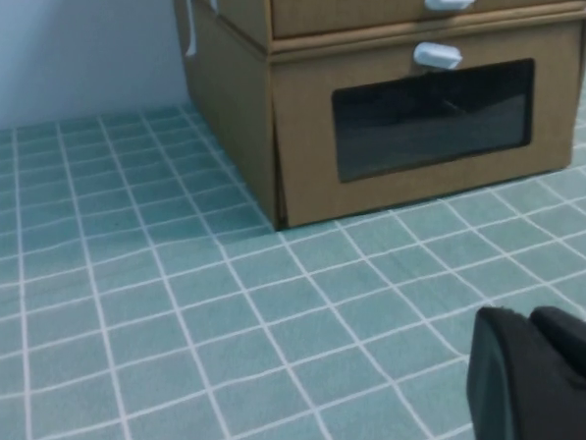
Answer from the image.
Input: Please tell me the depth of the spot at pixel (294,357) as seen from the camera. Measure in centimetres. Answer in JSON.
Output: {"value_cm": 33.5}
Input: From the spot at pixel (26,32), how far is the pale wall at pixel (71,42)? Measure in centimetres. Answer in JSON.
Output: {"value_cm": 4.1}
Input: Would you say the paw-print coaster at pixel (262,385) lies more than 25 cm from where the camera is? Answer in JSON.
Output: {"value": null}
